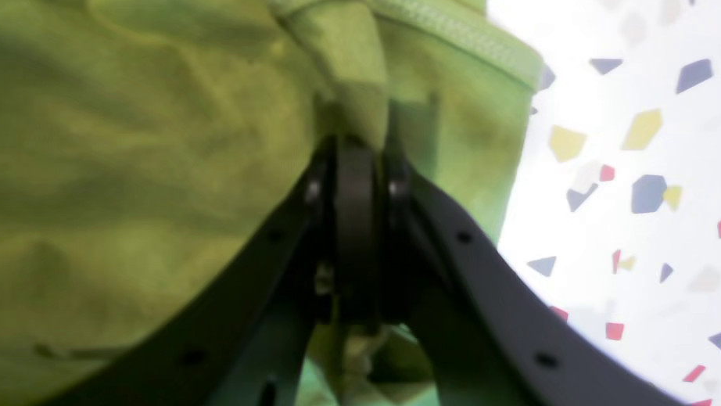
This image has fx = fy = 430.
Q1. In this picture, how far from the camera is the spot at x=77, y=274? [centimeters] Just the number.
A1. 12.4

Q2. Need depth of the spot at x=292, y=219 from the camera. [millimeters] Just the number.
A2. 88

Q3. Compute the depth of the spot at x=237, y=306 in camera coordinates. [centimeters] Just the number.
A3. 6.7

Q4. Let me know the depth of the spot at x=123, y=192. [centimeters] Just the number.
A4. 11.7

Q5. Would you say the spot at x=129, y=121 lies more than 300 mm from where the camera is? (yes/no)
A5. no

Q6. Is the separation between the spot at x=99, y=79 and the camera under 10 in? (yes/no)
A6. yes

